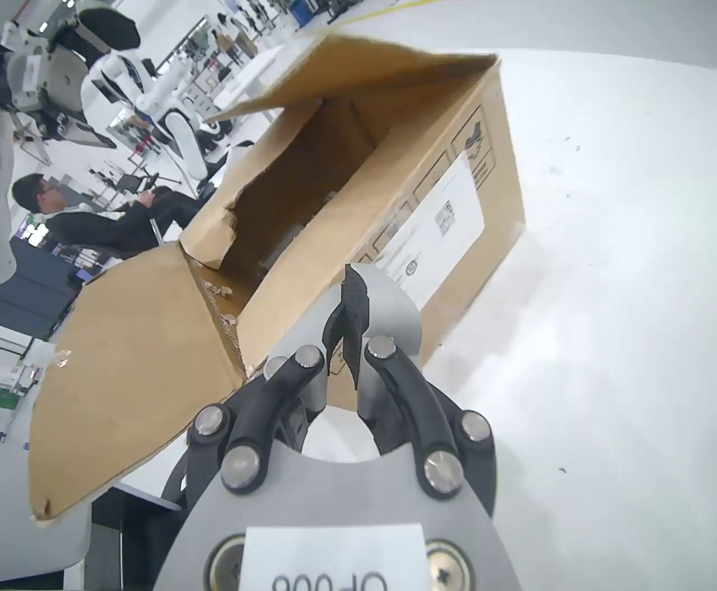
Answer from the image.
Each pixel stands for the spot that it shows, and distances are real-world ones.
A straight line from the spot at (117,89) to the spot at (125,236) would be 0.89 m long.
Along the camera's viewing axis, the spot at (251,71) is 1.71 m out.
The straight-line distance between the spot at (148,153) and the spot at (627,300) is 6.43 m.
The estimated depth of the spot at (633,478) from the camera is 0.15 m.
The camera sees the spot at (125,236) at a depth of 1.72 m.
